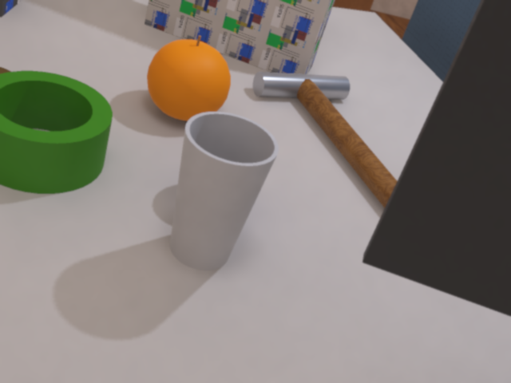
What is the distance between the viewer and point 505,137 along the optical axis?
0.34 meters

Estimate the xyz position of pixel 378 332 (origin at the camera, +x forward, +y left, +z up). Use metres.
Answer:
(0.548, -0.092, -0.105)

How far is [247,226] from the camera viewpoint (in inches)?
23.97

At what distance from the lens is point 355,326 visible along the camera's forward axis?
546 millimetres

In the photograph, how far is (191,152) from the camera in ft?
1.62

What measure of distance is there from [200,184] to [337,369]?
158 mm

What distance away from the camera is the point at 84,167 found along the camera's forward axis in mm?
580

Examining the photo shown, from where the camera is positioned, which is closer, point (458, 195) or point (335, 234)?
point (458, 195)

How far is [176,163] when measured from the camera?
655 mm

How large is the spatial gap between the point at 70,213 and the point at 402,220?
285mm

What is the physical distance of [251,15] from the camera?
2.717 feet

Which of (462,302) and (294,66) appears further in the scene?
(294,66)

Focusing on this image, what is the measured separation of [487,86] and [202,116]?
0.785ft

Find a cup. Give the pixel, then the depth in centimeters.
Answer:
(218, 185), 49.6 centimeters

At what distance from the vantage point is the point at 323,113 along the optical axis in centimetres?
76.3

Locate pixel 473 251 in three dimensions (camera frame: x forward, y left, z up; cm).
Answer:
(37.8, -11.2, -3.1)

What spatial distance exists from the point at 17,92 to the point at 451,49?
68.2cm

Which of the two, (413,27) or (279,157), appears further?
(413,27)
